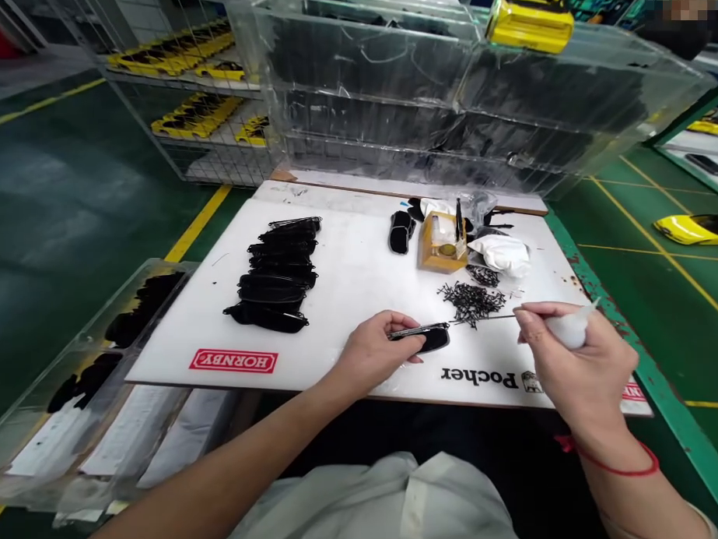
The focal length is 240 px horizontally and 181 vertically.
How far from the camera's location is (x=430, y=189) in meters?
0.52

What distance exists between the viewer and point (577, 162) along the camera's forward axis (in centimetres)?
45.6

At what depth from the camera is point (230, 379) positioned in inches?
10.27

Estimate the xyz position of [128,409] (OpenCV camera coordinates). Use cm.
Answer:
(-54.5, 43.9, 59.2)

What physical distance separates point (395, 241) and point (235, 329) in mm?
284

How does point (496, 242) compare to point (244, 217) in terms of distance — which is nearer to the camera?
point (496, 242)

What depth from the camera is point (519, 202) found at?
0.52 metres

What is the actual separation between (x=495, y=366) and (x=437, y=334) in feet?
0.32

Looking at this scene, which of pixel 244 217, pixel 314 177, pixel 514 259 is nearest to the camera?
pixel 514 259

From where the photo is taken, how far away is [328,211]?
17.50 inches

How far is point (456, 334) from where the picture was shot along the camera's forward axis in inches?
12.33

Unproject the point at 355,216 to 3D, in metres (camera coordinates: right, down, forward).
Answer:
(-0.005, -0.129, 0.442)

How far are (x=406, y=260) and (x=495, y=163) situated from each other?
1.136ft

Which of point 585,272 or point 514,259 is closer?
point 514,259

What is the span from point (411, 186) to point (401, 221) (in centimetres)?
16.0

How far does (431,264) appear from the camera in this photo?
346 mm

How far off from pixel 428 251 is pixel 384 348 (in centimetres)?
19.7

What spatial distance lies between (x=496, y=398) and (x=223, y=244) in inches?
17.75

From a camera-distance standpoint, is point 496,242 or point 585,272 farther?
point 585,272

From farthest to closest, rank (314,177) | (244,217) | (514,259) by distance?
(314,177), (244,217), (514,259)

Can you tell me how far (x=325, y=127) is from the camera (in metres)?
0.43

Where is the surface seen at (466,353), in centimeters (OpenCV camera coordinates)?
(13.6, 14.0, 29.8)

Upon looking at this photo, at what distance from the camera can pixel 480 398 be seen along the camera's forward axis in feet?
0.89
